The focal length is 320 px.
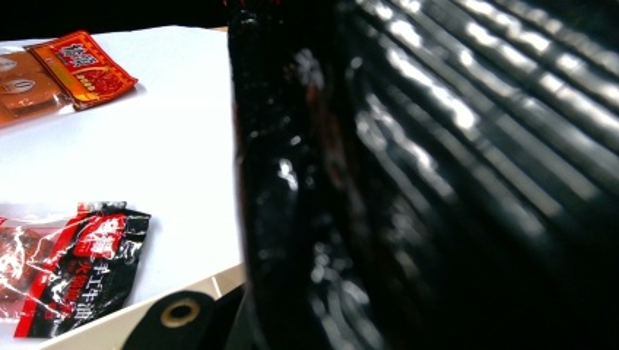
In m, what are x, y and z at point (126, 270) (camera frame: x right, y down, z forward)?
(-0.152, 0.080, 0.262)

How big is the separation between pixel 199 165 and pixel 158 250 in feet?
0.363

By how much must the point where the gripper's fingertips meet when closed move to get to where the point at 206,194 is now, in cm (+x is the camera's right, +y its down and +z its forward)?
(-11.7, 1.4, 22.2)

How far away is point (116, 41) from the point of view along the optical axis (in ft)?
1.753

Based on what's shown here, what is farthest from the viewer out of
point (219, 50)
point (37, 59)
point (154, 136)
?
point (219, 50)

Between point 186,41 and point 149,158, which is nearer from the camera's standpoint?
point 149,158

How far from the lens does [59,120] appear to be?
387mm

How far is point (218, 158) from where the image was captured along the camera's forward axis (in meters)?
0.373

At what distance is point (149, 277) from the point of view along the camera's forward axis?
267mm

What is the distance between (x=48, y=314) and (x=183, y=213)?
124mm

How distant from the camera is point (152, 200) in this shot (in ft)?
1.053

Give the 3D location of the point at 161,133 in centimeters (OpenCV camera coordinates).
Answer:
(-18.3, -5.1, 39.1)

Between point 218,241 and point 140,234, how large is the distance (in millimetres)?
68

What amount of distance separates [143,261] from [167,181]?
0.094 meters

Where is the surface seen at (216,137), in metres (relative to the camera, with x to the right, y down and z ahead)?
(-0.115, -0.046, 0.398)

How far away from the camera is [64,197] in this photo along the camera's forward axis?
0.311m

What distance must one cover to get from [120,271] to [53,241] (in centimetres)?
6.3

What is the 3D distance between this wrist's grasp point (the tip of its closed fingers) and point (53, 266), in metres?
0.263

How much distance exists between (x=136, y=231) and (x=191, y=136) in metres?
0.148

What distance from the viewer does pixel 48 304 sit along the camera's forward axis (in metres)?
0.235

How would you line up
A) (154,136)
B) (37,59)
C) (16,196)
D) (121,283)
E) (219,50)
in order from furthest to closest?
(219,50), (37,59), (154,136), (16,196), (121,283)

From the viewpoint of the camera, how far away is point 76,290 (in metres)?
0.245

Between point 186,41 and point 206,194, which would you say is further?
point 186,41

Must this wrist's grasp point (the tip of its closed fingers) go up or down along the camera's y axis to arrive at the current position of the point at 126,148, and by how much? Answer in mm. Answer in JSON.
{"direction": "up", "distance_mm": 38}

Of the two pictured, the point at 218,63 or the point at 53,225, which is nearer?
the point at 53,225

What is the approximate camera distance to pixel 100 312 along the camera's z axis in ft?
0.781
